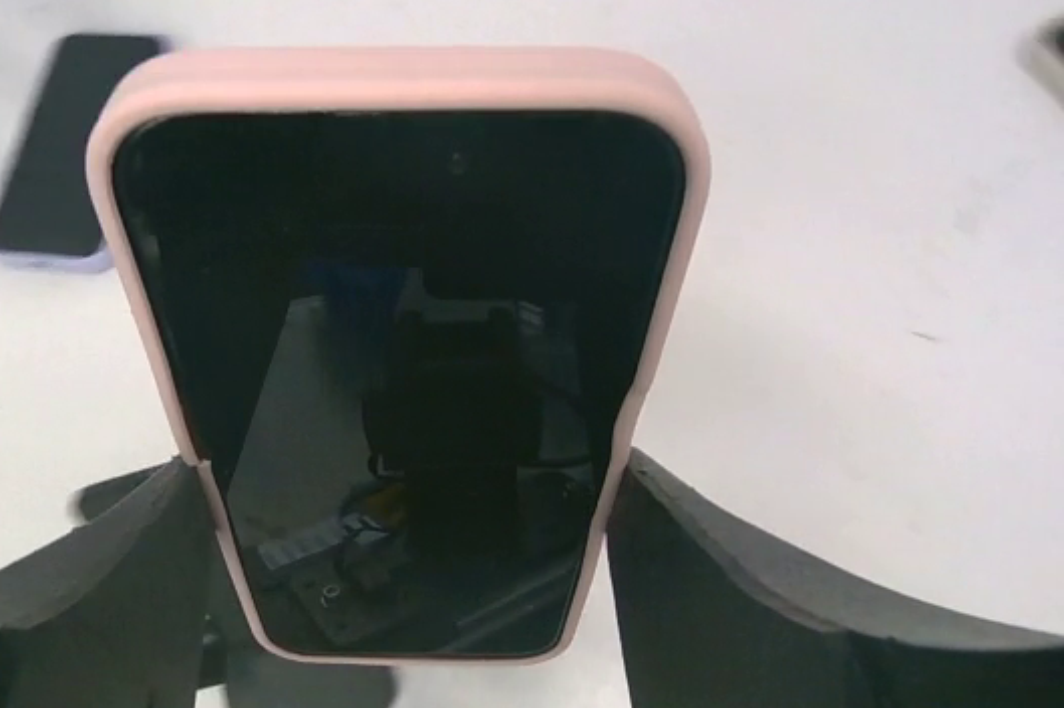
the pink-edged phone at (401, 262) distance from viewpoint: 0.104 m
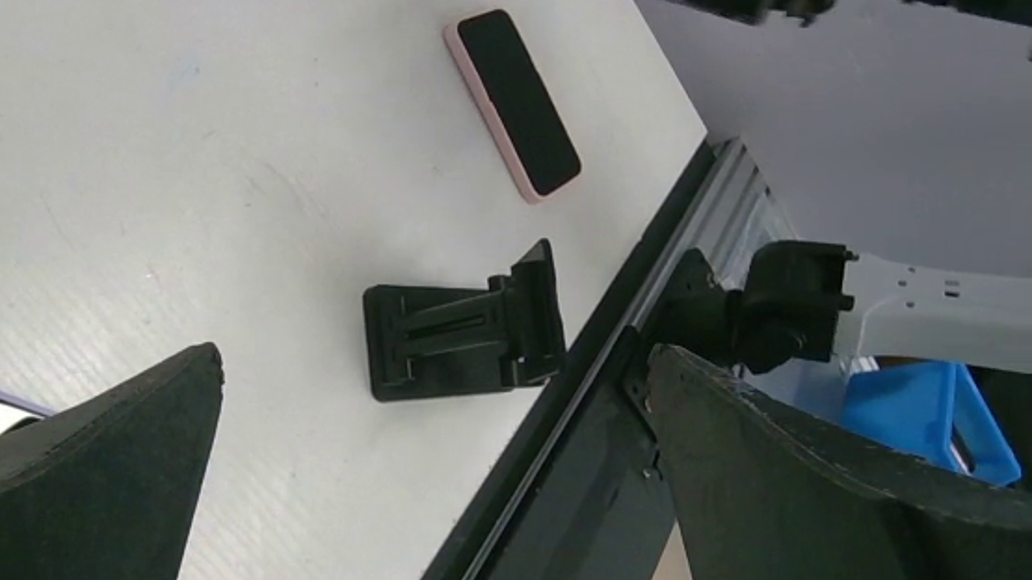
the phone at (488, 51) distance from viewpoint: 0.551 m
